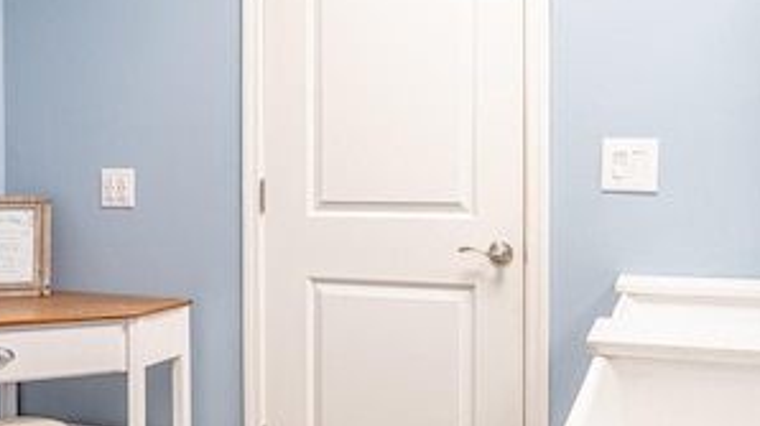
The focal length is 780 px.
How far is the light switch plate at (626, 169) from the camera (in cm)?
197.0
